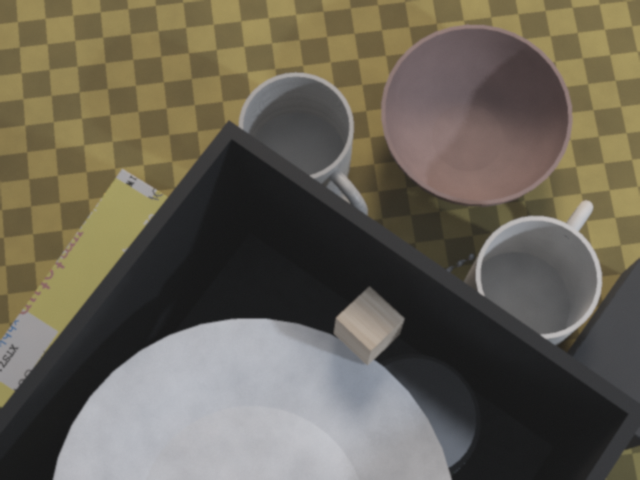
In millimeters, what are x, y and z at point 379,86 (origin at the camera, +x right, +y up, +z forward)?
(48, 124, 959)

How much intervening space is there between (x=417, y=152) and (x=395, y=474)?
0.990 ft

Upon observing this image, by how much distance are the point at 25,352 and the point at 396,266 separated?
304 millimetres

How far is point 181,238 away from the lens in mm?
754

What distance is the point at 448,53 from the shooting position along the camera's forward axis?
93.2cm

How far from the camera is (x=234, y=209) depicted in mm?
831

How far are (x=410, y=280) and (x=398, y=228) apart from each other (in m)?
0.201

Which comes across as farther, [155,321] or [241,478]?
[155,321]

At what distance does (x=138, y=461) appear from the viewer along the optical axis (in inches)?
28.04

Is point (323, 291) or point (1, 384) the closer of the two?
point (1, 384)

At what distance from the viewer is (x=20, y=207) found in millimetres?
931

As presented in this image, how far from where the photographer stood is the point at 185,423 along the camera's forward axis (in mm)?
729

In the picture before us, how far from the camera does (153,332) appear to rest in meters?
0.844

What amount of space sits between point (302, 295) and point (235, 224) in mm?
88

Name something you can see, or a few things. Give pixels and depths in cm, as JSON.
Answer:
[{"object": "bowl", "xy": [476, 115], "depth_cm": 94.9}, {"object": "mug", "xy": [541, 273], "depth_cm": 91.6}]

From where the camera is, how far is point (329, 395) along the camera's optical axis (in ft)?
2.438

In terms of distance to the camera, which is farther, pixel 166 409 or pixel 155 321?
pixel 155 321

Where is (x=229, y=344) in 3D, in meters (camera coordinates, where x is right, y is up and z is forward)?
(-0.057, -0.066, 0.742)
